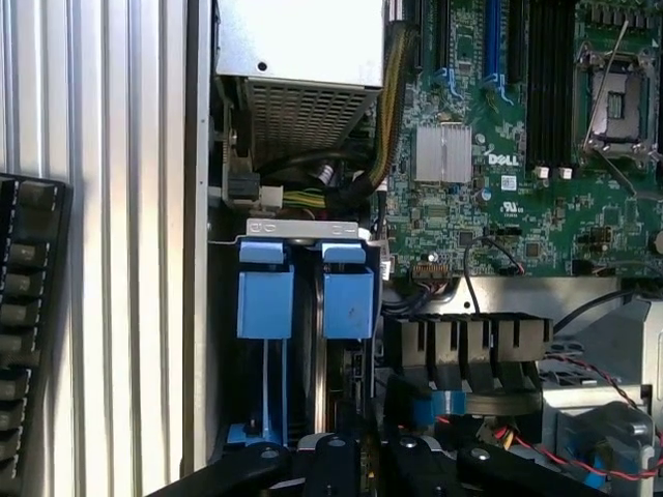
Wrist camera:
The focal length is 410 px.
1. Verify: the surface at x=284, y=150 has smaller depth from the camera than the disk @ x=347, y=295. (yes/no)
No
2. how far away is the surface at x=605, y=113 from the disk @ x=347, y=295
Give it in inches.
11.9 in or so.
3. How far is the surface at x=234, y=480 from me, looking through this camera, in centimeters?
I'd say 9.1 cm.
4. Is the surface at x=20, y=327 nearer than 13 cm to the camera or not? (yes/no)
No
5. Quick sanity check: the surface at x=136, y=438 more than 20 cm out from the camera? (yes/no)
Yes
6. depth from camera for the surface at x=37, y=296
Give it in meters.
The camera is 0.263 m from the surface at x=37, y=296.
